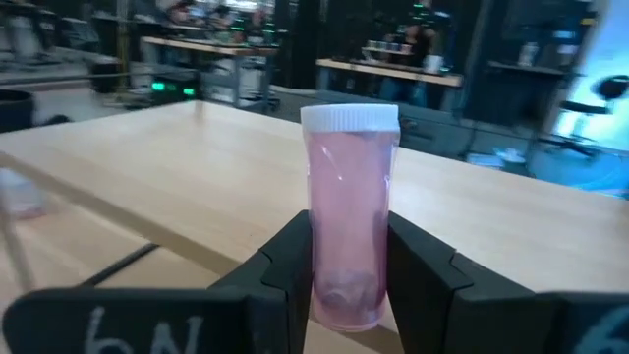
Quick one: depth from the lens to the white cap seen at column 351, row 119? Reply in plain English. The estimated depth of the white cap seen at column 351, row 119 from the camera is 7.6 centimeters.
